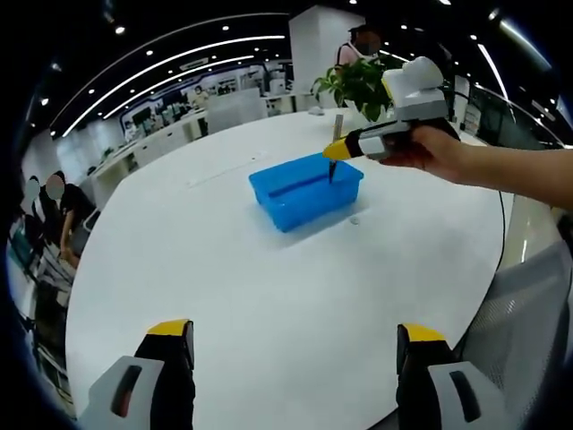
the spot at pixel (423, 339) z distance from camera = 70 mm.
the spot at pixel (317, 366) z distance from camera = 157 mm.
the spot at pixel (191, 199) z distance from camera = 390 mm.
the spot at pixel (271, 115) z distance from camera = 2583 mm.
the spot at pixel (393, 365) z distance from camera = 145 mm.
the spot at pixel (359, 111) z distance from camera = 530 mm.
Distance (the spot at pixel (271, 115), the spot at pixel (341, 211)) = 2932 mm.
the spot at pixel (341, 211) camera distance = 316 mm.
